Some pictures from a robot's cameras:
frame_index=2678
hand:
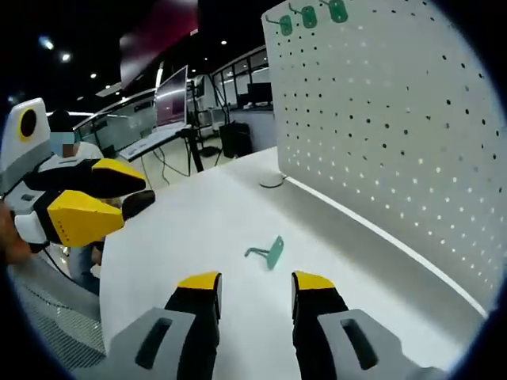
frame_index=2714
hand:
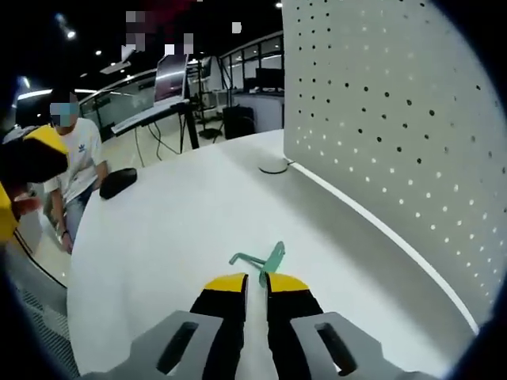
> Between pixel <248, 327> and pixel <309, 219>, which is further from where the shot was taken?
pixel <309, 219>
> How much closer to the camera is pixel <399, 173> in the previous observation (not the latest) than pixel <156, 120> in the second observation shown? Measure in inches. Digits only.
10.5
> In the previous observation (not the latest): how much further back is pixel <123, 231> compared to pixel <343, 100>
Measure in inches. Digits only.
3.8
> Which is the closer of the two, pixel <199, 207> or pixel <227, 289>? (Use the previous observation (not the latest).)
pixel <227, 289>
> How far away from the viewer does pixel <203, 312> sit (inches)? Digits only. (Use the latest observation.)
2.4
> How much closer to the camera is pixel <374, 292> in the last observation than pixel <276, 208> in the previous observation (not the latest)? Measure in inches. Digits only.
6.9
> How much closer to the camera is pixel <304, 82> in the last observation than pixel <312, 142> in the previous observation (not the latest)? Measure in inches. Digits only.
2.5
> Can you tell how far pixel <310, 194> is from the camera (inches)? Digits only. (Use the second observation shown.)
9.0
